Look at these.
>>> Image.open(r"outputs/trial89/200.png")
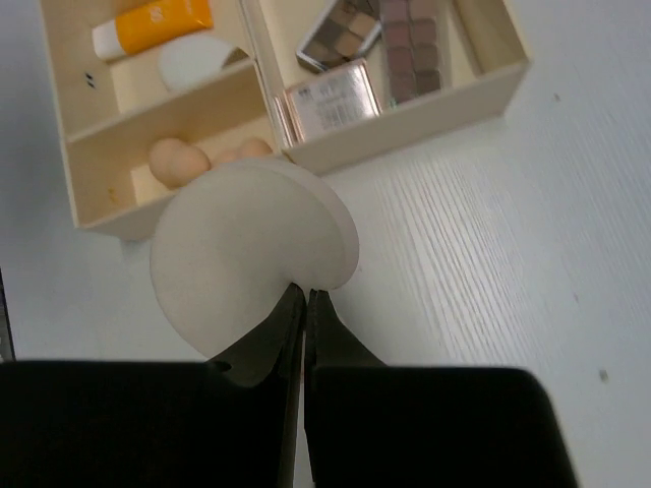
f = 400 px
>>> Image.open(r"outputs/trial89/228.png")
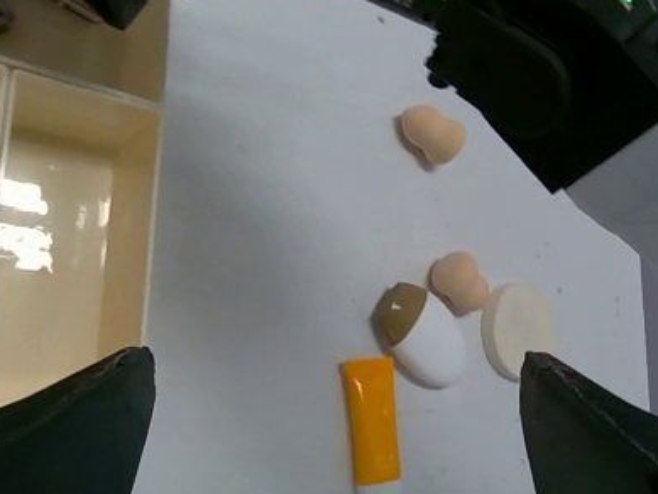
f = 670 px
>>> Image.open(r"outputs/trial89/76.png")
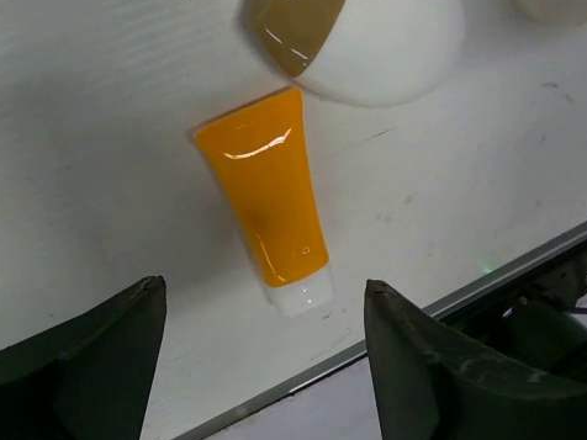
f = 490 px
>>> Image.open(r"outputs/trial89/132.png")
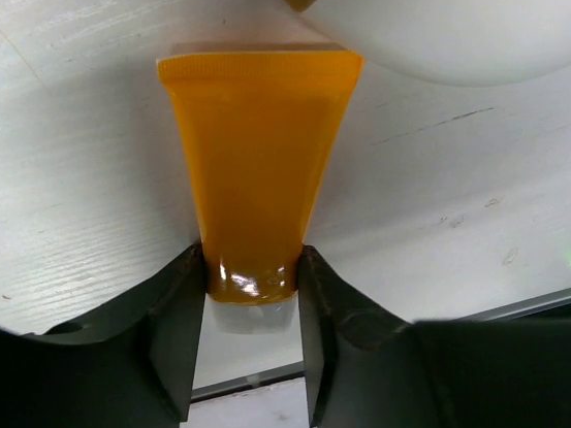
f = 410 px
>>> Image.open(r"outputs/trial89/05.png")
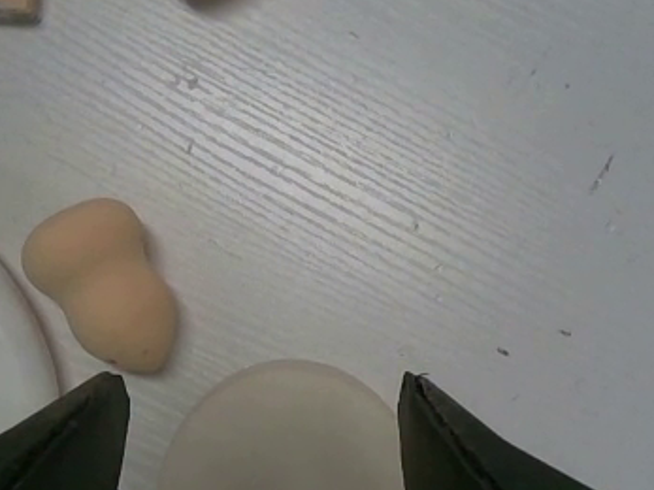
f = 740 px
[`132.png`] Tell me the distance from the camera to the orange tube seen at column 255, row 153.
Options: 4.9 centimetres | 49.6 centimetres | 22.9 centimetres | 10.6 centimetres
10.6 centimetres
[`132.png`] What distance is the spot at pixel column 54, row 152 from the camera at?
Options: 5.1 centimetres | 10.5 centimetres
10.5 centimetres
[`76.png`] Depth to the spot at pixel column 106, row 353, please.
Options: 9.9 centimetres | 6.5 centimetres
9.9 centimetres
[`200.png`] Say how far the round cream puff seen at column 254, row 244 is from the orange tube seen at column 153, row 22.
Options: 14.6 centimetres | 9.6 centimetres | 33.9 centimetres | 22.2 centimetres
33.9 centimetres
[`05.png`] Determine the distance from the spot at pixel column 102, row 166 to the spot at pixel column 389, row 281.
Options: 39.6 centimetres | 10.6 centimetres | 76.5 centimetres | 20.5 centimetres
10.6 centimetres
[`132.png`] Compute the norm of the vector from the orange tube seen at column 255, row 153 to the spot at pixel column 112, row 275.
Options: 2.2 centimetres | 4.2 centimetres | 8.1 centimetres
8.1 centimetres
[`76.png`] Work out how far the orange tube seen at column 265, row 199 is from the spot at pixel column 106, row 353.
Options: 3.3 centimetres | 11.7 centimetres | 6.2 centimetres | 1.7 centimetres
11.7 centimetres
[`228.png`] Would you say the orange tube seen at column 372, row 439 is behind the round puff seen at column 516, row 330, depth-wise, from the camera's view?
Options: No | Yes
No
